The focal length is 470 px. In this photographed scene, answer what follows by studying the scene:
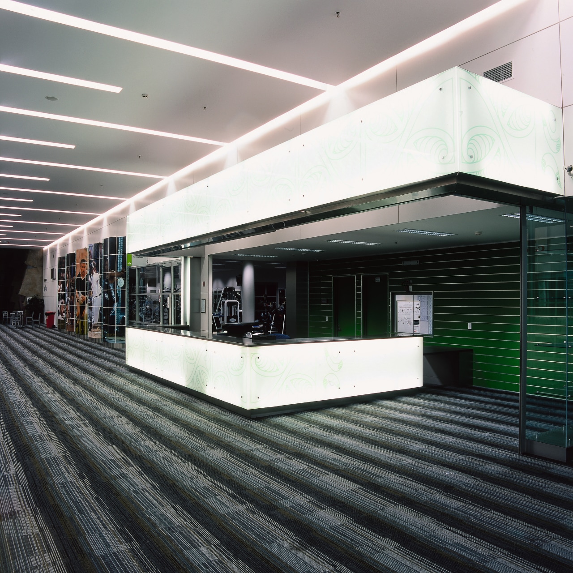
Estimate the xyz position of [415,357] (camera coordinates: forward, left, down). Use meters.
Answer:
(7.36, -2.02, 1.12)

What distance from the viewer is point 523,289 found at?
4477mm

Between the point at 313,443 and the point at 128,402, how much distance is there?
3.12 m

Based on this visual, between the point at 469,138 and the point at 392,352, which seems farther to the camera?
the point at 392,352

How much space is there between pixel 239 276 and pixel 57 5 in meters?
15.4

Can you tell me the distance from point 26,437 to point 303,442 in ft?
9.65

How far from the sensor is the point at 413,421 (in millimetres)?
5691

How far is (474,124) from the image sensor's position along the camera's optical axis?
10.8 feet

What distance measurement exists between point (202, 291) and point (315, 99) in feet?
18.9

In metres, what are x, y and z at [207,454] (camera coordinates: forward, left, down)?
(4.45, 0.75, 1.60)

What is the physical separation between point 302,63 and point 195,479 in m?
4.69

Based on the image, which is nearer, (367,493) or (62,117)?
(367,493)

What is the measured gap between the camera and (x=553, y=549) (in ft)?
9.09

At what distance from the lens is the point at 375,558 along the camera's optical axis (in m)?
2.64

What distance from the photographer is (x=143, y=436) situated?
504 cm

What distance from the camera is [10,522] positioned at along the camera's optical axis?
3062mm

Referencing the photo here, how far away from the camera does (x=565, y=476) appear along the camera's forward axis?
396 centimetres

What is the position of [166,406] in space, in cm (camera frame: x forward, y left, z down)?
(642, 164, 165)

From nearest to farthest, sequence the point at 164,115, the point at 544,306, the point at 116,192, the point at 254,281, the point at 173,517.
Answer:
the point at 173,517 → the point at 544,306 → the point at 164,115 → the point at 116,192 → the point at 254,281

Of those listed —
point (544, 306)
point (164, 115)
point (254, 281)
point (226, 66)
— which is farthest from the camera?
point (254, 281)

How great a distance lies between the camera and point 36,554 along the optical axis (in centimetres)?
268

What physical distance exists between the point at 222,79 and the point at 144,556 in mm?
5243

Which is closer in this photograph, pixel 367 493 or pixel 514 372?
pixel 367 493
